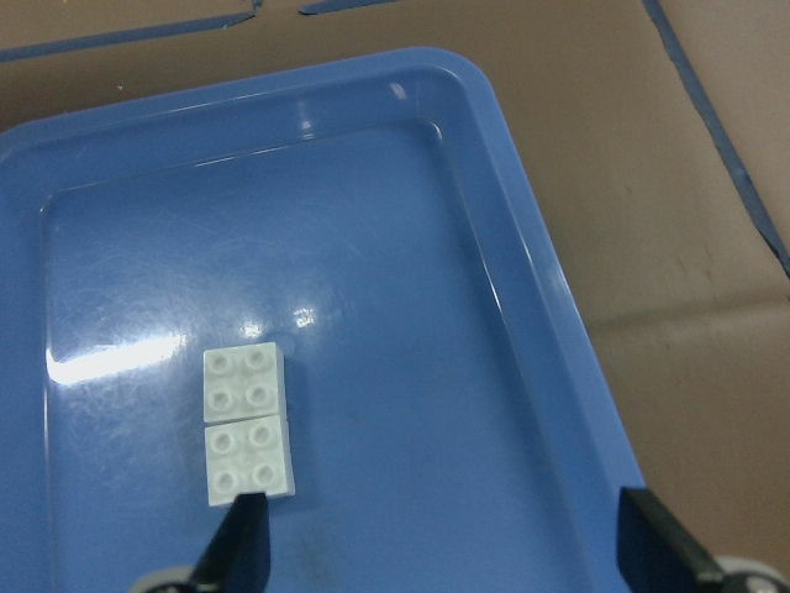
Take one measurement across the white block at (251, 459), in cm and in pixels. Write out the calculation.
Physical size ≈ 3.8 cm
Endpoints: (207, 465), (289, 455)
Size in the image = sqrt((289 - 207)^2 + (465 - 455)^2) = 83 px
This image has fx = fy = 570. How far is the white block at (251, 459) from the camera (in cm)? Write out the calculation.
Depth = focal length * physical size / size in the image = 570 * 3.8 / 83 = 26.1 cm
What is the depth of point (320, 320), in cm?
31.4
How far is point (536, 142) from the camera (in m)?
0.34
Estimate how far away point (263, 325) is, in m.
0.32
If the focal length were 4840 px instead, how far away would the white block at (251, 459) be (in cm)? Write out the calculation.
Depth = focal length * physical size / size in the image = 4840 * 3.8 / 83 = 221.6 cm
